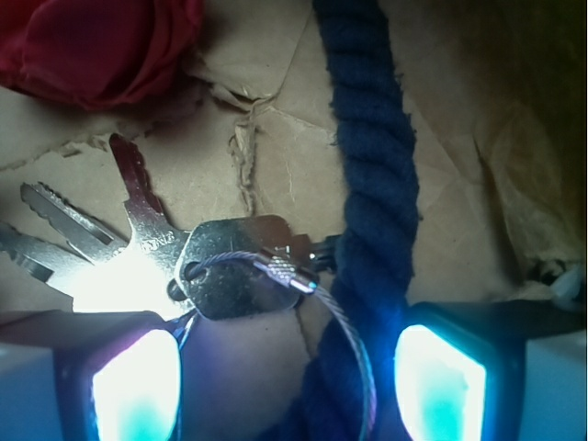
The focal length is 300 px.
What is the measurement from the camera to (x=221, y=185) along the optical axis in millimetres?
79

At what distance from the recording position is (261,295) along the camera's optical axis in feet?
0.25

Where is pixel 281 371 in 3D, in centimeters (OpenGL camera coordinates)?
(0.1, -3.6, -7.3)

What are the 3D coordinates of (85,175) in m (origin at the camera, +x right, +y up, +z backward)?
(-0.050, 0.013, -0.076)

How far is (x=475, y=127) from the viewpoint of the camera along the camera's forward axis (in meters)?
0.09

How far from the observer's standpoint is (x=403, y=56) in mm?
89

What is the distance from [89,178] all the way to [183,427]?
66 millimetres

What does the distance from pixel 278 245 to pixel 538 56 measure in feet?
0.27

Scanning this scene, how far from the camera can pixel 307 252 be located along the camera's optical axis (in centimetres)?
7.8

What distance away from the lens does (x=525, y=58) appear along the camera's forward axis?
72 millimetres

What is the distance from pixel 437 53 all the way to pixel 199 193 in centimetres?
8.3

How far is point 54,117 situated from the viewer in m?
0.08

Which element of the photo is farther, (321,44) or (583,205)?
(321,44)

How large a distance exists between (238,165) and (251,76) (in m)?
0.03

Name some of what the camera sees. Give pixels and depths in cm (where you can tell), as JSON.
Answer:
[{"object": "silver keys", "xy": [147, 248], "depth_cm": 7.5}, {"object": "dark blue rope", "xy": [367, 183]}]

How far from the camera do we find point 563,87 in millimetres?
65

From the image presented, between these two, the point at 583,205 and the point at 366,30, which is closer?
the point at 583,205
